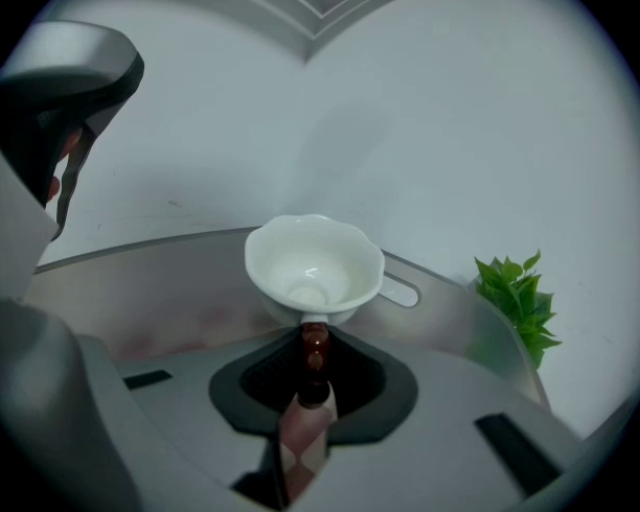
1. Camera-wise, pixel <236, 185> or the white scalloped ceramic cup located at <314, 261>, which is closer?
The white scalloped ceramic cup located at <314, 261>.
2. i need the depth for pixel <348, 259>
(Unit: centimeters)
14 cm.
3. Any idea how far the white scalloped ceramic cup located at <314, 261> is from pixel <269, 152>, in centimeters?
58 cm.
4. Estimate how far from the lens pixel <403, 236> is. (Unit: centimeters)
37 cm.
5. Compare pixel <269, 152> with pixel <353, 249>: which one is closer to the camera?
Pixel <353, 249>.
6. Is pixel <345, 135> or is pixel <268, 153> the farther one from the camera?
Pixel <268, 153>.
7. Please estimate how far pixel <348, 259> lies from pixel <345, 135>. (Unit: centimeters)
45 cm.
